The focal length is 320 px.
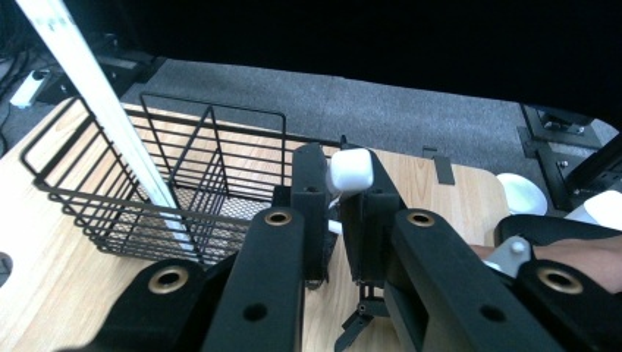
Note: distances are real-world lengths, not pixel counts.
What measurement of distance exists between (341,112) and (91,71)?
122.3cm

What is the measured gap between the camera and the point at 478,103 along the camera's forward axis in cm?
150.7

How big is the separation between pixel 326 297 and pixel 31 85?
1.695 meters

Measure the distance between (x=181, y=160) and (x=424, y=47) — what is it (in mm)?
1053

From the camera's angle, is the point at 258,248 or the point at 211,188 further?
the point at 211,188

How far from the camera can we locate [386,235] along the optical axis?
8.4 centimetres

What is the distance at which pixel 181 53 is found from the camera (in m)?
1.180

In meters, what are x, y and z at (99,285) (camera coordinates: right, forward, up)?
(-0.197, 0.293, -0.101)

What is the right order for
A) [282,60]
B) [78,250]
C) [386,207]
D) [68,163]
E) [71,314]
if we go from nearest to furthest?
[386,207] → [71,314] → [78,250] → [68,163] → [282,60]

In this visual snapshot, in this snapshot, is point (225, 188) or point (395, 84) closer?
point (225, 188)

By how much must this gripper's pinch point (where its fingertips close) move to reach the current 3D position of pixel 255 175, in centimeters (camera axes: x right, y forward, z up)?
(-7.0, 27.2, -0.4)

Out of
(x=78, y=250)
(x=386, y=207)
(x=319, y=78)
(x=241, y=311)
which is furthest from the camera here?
(x=319, y=78)

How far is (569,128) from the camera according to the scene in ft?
4.644

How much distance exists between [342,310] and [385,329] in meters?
0.041

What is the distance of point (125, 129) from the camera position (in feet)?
0.801

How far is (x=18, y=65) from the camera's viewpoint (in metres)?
1.460

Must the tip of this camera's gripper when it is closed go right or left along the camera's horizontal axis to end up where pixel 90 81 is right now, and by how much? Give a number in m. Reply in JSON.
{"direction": "left", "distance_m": 0.166}

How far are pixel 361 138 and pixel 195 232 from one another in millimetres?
1131

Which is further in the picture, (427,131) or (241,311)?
(427,131)

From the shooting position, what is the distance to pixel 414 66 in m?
1.130

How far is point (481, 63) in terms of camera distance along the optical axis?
3.516ft

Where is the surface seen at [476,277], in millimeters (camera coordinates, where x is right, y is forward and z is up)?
(30, 57, -18)

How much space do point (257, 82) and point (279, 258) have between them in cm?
150.8

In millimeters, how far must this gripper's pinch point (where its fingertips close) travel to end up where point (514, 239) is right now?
115

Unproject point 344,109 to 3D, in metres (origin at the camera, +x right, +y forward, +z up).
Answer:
(0.147, 1.411, 0.296)

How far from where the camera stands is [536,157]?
1.328 metres

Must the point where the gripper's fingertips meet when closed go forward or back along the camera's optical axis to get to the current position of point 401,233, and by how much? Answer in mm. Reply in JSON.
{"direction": "back", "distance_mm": 36}
